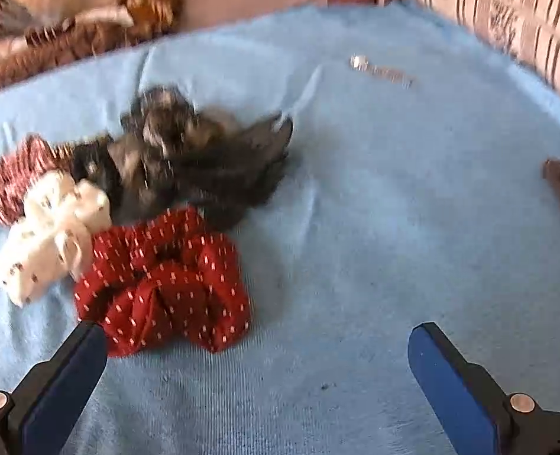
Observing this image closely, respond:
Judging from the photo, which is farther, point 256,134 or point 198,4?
point 198,4

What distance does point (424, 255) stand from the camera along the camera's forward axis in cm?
19.4

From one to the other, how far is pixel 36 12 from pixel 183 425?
565mm

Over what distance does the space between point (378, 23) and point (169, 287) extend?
19.06 inches

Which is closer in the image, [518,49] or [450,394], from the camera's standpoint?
[450,394]

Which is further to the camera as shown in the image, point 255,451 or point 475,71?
point 475,71

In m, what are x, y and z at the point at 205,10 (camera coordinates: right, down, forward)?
(-0.115, -0.346, 0.496)

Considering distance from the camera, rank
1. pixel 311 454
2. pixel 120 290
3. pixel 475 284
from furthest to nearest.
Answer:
pixel 475 284
pixel 120 290
pixel 311 454

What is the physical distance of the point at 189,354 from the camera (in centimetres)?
16.4

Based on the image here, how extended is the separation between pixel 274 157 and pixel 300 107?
10.7 cm

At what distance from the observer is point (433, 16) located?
18.34 inches

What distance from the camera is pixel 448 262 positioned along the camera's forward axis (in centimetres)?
19.0

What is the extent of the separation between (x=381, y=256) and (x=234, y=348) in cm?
9.3

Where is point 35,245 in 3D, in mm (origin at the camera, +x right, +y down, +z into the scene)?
(-131, 10, 163)

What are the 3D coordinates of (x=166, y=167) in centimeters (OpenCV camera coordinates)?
(-6.8, -3.6, 21.0)

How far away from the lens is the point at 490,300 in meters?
0.171

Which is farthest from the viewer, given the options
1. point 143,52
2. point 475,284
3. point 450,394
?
point 143,52

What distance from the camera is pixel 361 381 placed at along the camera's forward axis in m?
0.150

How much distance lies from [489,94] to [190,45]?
377 millimetres

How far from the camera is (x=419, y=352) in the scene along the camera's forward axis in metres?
0.101

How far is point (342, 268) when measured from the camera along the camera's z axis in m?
0.193

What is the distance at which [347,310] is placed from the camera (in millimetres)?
175

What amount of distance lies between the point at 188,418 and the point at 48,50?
562mm
